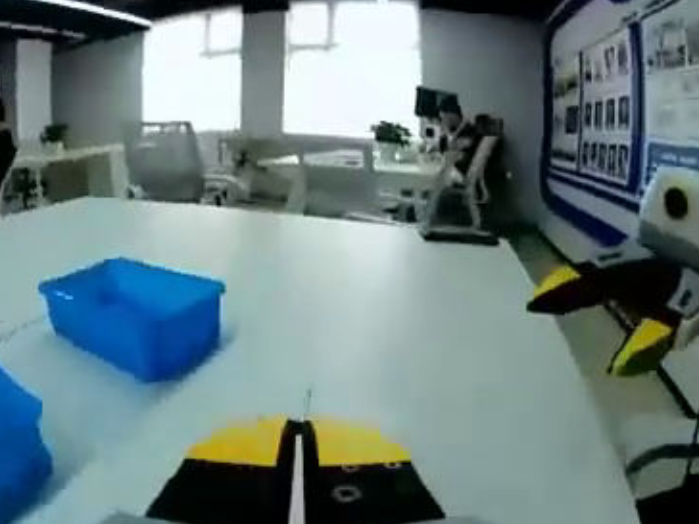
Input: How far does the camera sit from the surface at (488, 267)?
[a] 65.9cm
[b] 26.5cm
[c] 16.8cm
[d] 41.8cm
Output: [a] 65.9cm
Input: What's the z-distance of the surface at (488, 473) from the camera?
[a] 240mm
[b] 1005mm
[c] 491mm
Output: [a] 240mm
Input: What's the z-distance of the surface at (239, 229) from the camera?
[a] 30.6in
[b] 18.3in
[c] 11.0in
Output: [a] 30.6in
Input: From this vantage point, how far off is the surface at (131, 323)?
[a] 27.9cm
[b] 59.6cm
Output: [a] 27.9cm
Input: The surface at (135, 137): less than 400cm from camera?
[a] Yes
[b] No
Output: [a] Yes
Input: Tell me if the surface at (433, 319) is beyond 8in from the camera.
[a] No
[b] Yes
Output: [b] Yes
